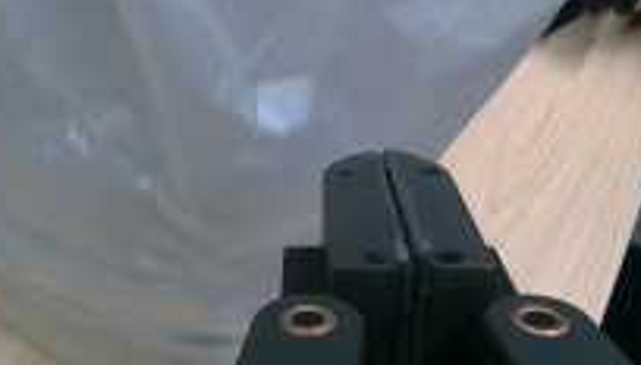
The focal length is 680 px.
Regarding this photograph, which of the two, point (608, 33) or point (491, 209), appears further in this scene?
point (608, 33)

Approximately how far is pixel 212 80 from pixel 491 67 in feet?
0.216

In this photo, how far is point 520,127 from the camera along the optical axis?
0.414 m

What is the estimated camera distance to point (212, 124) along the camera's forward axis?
0.132 m

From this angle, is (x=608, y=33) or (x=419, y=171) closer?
(x=419, y=171)

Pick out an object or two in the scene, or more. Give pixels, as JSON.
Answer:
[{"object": "thin clear plastic wrap", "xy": [174, 23]}]

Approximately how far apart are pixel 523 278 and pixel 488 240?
2.6 cm

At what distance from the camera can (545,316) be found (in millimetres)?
75

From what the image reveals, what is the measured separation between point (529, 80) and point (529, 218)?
12.5 cm

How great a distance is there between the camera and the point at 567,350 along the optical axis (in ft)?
0.222

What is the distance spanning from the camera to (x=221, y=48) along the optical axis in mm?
125

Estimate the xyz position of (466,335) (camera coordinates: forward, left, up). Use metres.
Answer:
(0.083, -0.018, -0.018)

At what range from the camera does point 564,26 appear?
499 millimetres

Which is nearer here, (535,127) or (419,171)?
(419,171)

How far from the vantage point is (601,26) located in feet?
1.666

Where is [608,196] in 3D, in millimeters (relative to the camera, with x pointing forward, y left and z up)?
(385, -163, -8)

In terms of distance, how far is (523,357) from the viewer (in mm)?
67

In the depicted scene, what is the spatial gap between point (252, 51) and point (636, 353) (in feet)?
1.279
